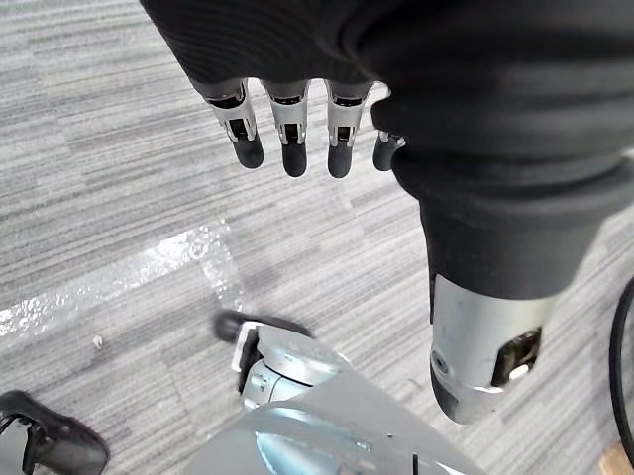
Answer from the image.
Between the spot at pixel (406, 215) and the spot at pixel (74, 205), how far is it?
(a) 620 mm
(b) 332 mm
a
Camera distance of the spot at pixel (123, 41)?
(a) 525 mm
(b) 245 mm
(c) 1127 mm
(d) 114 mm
a
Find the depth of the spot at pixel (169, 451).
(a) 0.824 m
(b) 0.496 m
b
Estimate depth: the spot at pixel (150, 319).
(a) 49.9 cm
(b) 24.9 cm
a
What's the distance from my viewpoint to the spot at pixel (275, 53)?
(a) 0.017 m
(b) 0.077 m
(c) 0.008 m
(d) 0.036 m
b
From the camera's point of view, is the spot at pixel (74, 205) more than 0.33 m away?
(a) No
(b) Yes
b
